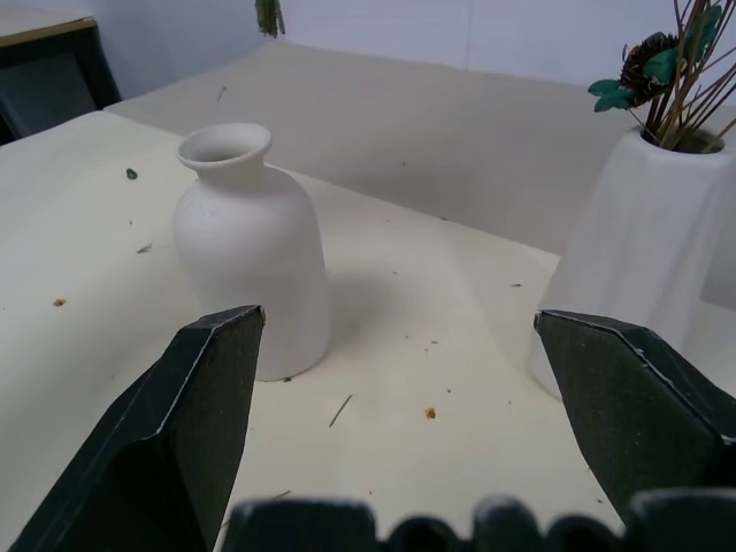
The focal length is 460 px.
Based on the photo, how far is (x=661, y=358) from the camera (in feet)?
0.232

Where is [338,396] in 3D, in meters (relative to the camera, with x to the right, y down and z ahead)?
(-0.014, 0.073, 0.274)

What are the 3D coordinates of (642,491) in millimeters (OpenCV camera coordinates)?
(44, 34, 70)

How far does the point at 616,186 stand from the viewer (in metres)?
0.204

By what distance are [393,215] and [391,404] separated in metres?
0.201

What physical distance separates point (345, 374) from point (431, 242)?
152mm

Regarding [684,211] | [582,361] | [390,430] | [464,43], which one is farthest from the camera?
[464,43]

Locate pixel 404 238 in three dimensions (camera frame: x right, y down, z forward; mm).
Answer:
(36, -32, 393)

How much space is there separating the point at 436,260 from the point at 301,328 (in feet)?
0.485

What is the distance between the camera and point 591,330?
0.084 metres

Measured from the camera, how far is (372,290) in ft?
1.130

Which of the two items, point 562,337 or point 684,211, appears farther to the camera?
point 684,211

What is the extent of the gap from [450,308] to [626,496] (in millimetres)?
254

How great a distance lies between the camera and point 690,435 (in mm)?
62

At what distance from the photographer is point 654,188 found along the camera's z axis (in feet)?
0.624

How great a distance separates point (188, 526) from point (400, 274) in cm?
30.1

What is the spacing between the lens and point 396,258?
1.220ft

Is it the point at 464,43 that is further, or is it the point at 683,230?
the point at 464,43

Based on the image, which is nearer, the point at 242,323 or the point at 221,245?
the point at 242,323

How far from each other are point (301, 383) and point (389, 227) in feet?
0.577

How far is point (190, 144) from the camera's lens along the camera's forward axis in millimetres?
229

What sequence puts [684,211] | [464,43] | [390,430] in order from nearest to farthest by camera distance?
[684,211] < [390,430] < [464,43]

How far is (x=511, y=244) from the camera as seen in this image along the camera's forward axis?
1.246ft
